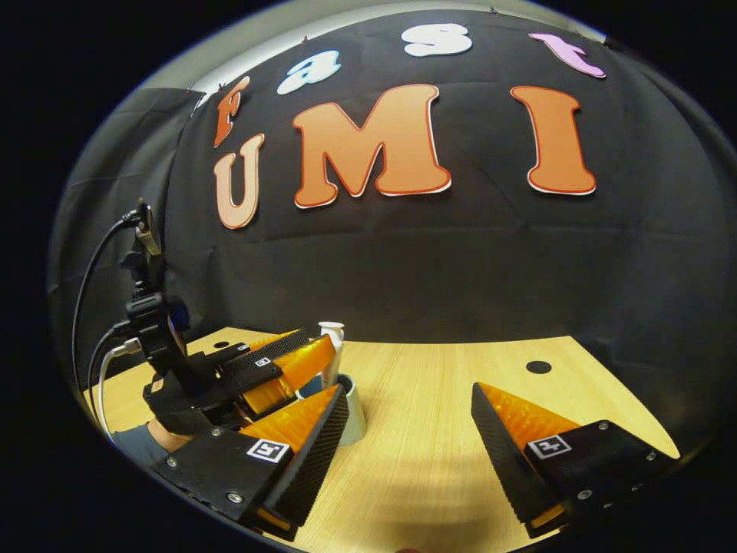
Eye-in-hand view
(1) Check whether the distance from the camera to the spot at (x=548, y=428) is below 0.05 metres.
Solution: No
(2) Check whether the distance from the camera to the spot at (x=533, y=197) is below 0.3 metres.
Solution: No
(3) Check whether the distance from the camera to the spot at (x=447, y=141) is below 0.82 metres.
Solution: Yes
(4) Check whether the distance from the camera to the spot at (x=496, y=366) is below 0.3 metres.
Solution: No
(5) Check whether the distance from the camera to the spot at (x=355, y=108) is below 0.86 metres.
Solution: Yes
